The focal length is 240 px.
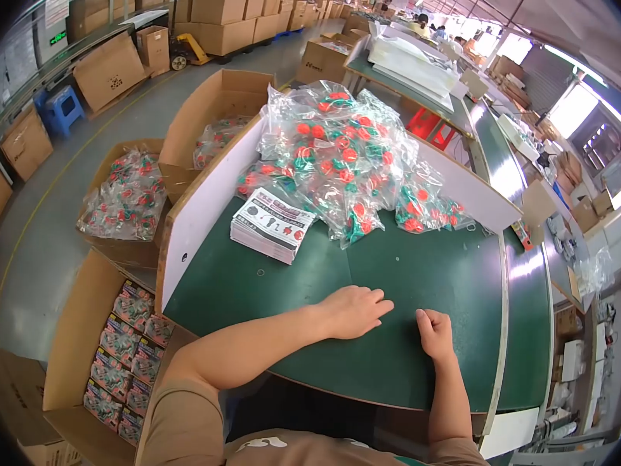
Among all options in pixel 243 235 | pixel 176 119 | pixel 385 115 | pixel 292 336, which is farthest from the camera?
pixel 176 119

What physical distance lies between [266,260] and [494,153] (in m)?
1.76

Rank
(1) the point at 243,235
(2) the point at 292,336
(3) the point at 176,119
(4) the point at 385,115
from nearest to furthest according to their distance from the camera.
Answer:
(2) the point at 292,336 < (1) the point at 243,235 < (4) the point at 385,115 < (3) the point at 176,119

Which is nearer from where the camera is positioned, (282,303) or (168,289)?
(168,289)

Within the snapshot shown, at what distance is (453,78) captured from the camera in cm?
102.5

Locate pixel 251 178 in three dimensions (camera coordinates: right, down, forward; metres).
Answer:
(-0.119, -0.109, 0.467)

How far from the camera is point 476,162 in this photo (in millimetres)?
935

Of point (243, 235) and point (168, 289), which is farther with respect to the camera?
point (243, 235)

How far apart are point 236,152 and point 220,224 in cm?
14.7

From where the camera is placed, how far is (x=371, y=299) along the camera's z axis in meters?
0.38

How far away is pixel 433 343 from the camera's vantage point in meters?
0.36

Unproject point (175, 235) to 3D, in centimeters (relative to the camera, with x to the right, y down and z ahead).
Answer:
(-19.7, 0.3, 30.9)

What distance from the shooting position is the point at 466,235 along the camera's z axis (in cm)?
61.4

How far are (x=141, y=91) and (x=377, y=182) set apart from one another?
3.52 meters

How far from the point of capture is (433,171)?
0.56 metres

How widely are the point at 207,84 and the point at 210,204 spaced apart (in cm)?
92.3

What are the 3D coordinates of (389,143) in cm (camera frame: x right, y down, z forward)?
(16.8, -19.1, 46.7)

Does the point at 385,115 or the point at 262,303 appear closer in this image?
the point at 262,303

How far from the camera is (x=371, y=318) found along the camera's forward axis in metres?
0.38

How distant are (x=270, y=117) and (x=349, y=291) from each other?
0.36m

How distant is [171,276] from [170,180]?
0.51m

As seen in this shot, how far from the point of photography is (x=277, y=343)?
12.15 inches

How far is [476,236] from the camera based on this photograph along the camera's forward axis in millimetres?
624
